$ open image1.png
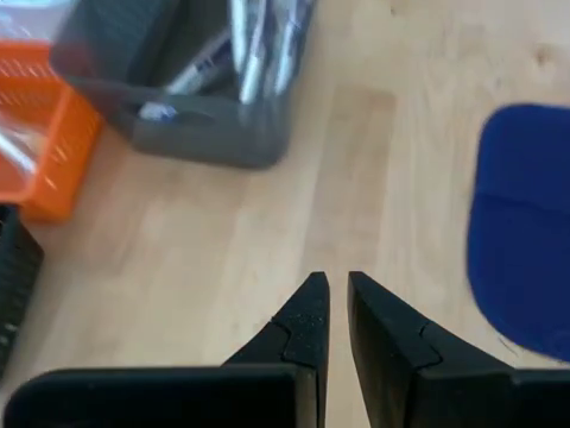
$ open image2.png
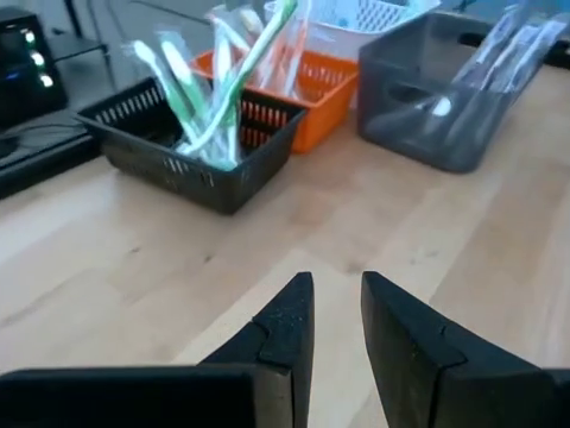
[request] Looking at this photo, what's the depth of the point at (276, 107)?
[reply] 32.8 cm
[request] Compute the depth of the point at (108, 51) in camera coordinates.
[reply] 279.7 cm
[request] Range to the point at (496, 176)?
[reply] 34.2 cm
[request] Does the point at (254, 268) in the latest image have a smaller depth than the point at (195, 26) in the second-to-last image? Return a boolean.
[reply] True
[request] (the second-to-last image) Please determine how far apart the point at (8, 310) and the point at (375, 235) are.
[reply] 22.0 cm
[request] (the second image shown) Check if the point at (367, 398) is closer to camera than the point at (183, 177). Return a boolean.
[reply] True
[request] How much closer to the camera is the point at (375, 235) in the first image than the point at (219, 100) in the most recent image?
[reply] 7.5 cm
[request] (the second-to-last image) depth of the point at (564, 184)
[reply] 25.8 cm
